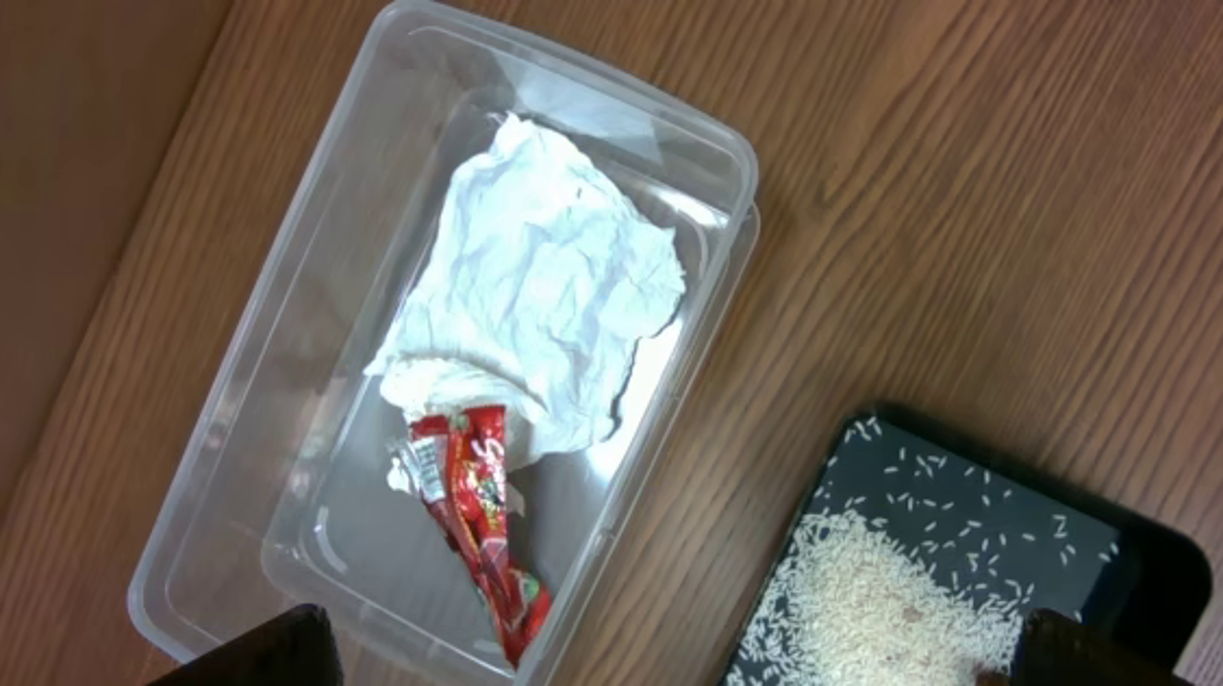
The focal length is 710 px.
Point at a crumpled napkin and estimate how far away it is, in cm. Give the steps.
Position in the image: (546, 283)
Edge pixels: (487, 401), (600, 169)
Size in pixels = √((600 - 487)² + (401 - 169)²) = 258 px
Actual size ≈ 14.1 cm
Depth = focal length × actual size / size in pixels = 710 × 14.1 / 258 = 38.8 cm
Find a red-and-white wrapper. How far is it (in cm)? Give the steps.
Position in the image: (481, 511)
Edge pixels: (442, 413), (496, 635)
Size in pixels = √((496 - 442)² + (635 - 413)²) = 228 px
Actual size ≈ 11.9 cm
Depth = focal length × actual size / size in pixels = 710 × 11.9 / 228 = 37.1 cm
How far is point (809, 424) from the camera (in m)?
0.388
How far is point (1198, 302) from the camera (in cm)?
36.1
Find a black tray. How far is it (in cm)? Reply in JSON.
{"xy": [1113, 541], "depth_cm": 36.1}
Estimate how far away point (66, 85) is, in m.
0.377
